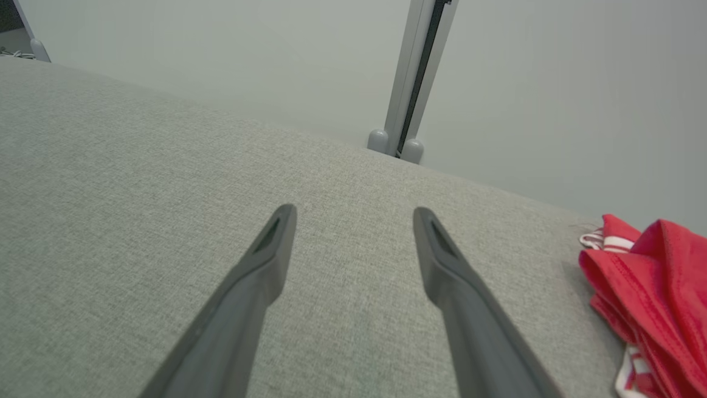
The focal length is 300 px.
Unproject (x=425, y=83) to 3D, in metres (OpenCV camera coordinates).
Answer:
(0.122, -0.196, 0.496)

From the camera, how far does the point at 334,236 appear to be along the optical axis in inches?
7.73

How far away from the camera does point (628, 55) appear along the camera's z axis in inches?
14.83

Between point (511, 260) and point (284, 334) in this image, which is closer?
point (284, 334)

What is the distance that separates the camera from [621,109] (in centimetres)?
41.5

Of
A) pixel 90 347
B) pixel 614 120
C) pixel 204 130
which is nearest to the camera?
pixel 90 347

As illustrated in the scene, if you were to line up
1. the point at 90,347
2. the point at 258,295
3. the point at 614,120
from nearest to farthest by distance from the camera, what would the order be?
1. the point at 258,295
2. the point at 90,347
3. the point at 614,120

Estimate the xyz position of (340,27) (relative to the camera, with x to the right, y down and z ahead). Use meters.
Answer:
(-0.022, -0.285, 0.486)

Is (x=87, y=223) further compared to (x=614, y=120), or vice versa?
(x=614, y=120)

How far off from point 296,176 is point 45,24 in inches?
38.37

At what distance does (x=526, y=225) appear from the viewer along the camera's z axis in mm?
241

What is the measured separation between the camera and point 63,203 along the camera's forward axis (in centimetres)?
18.6

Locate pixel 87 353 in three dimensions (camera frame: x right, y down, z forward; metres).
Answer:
(-0.117, 0.068, 0.126)

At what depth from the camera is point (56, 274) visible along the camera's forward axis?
150mm

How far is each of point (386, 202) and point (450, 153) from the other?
36.7 centimetres

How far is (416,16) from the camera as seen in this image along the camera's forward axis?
44.5 cm

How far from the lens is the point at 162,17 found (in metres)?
0.59

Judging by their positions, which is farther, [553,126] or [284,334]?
[553,126]

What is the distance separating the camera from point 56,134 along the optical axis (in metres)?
0.24

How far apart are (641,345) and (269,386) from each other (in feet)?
0.62

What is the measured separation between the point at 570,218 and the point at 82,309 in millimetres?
357

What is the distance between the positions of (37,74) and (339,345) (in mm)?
497

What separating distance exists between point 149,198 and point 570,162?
1.905 ft
